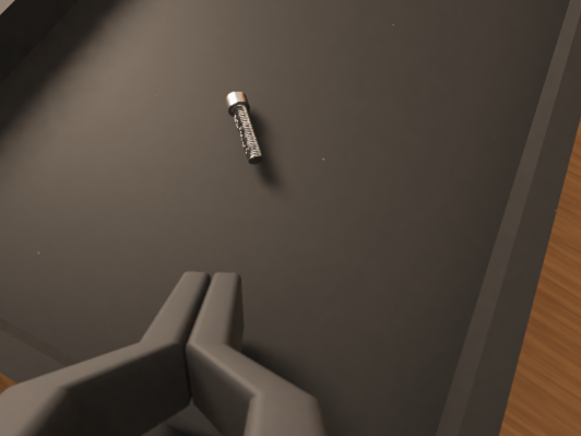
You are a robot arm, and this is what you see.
Prompt: Tell me how far into the scene the surface at (x=18, y=219) sits, measured from the camera.
A) 8.0 centimeters
B) 13.7 centimeters
C) 23.3 centimeters
Response: B) 13.7 centimeters

Prompt: Depth of the surface at (x=167, y=231) from the viewer?
A) 3.9 centimeters
B) 7.2 centimeters
C) 2.1 centimeters
D) 13.2 centimeters
Response: D) 13.2 centimeters

Prompt: Measure the straight-line distance from the surface at (x=325, y=40) to the tray @ (x=336, y=211).
A) 4.3 centimeters
B) 12.2 centimeters
C) 7.3 centimeters
Response: C) 7.3 centimeters

